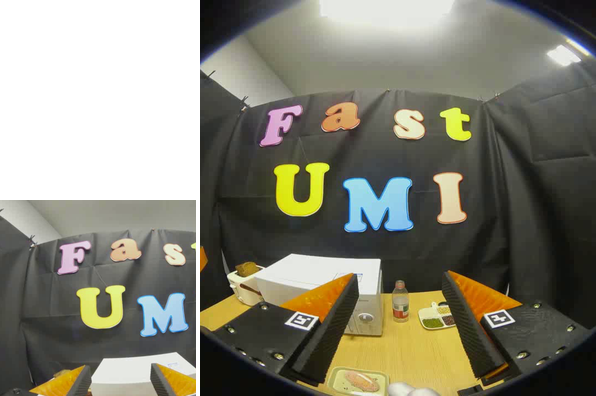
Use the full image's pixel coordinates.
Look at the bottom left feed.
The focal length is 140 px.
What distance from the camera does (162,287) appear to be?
0.898 meters

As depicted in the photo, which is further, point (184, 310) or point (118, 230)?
point (118, 230)

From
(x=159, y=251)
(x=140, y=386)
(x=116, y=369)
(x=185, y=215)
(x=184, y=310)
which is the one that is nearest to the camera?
(x=140, y=386)

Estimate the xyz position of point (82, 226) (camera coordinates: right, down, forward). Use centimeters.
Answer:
(-37.4, -163.5, 232.3)

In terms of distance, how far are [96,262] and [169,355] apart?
0.905 m

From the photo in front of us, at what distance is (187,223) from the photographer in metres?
1.761

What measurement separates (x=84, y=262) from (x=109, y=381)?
3.119ft

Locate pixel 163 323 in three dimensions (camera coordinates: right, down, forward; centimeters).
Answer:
(45.4, 20.0, 83.3)

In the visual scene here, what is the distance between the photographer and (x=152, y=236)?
102.8 centimetres

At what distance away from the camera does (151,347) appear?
807mm

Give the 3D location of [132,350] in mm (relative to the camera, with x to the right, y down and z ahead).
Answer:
(227, 406, 828)

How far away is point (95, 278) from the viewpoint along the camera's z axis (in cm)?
100.0

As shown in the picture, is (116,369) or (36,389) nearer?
(36,389)

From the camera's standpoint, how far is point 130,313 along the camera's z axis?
894 mm

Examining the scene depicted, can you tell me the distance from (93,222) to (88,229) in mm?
224

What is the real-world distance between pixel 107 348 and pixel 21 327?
26.61 inches

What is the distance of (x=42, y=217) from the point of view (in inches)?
75.96

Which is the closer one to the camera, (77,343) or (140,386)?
(140,386)

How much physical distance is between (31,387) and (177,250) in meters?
1.789

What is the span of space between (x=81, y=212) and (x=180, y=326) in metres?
2.521

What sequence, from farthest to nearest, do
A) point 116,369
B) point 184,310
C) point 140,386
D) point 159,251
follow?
point 159,251 > point 184,310 > point 116,369 > point 140,386

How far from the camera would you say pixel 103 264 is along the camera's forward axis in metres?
1.025

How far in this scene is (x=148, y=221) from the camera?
1999 millimetres
